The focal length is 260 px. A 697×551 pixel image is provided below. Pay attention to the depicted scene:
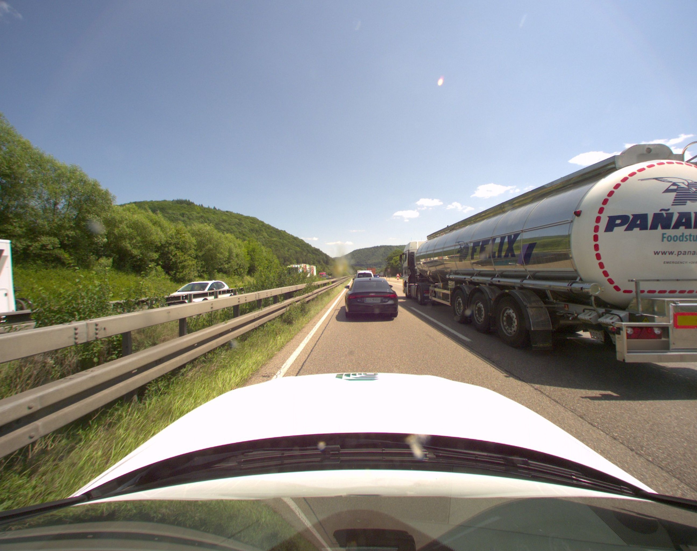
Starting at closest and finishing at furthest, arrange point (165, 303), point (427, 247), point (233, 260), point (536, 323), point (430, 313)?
1. point (165, 303)
2. point (536, 323)
3. point (430, 313)
4. point (427, 247)
5. point (233, 260)

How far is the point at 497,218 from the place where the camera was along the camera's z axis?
6605 mm

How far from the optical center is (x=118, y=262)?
1190 inches

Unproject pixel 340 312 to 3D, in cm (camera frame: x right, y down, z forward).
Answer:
(-53, 152, 1042)

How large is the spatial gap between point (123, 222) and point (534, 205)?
122 feet

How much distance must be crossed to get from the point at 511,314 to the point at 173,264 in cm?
4242

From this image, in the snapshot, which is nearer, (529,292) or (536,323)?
(536,323)

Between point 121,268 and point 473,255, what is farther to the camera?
point 121,268

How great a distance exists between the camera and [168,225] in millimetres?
38481

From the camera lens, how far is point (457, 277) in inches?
349

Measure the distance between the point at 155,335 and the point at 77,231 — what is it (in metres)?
30.0

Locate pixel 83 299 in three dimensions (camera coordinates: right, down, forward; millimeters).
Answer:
(-3391, 319, 3278)

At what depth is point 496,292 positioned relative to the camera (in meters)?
6.22

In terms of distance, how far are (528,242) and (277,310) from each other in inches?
237

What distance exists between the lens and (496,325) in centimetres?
591

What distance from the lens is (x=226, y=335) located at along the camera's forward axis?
4.35 m

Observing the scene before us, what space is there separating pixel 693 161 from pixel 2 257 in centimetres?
1581

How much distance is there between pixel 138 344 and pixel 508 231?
684 centimetres

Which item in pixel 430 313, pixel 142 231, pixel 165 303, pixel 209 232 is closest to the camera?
pixel 165 303

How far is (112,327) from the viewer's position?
260 cm

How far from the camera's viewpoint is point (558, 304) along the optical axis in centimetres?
462

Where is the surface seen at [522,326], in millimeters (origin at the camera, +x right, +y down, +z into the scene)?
(3222, 983, 4958)

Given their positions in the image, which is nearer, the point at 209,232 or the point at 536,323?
the point at 536,323
